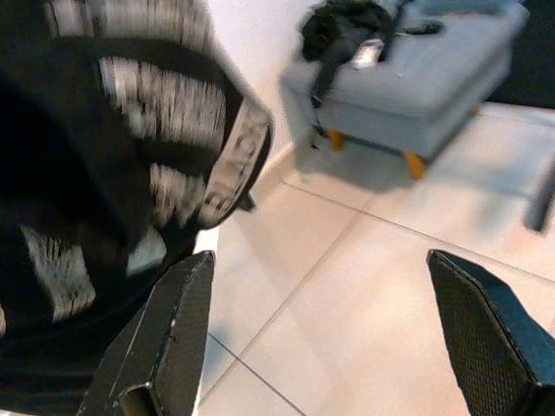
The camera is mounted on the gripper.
**Question:** Report the depth difference of the spot at [352, 221] with respect to the spot at [513, 391]. Tell me briefly.
**Answer:** Something like 41.0 inches.

**Question:** how far away is the spot at [355, 360] from the camera in this shot
Tell me briefly.
**Answer:** 34.1 inches.

**Question:** How far from the camera would you say the spot at [192, 379] is? Answer in a sentence.
**Answer:** That's 3.3 inches.

**Question:** Any idea how far the spot at [192, 379] is from the spot at [519, 388]? Answer in a sentence.
**Answer:** It comes to 2.5 inches.

**Question:** Verify: the spot at [284, 319] has smaller depth from the camera than the spot at [189, 296]. Answer yes or no.
**Answer:** no

**Question:** Tell me the distance from the viewpoint to the spot at [519, 388]. Tell me briefly.
**Answer:** Roughly 2.6 inches from the viewpoint.

